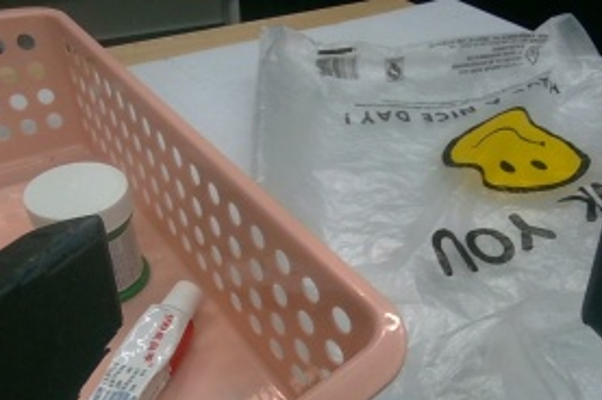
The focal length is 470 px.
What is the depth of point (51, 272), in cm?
6.4
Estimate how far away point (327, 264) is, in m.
0.138
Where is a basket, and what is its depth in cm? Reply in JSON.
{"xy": [42, 105], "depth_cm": 28.2}
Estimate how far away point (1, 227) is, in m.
0.251
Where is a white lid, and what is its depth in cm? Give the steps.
Location: (79, 190)
Endpoints: (25, 189), (128, 199)
Span in pixels = √((128 − 25)² + (199 − 189)²) = 103 px
Actual span ≈ 4.2 cm
Depth = focal length × actual span / span in pixels = 470 × 4.2 / 103 = 19.2 cm
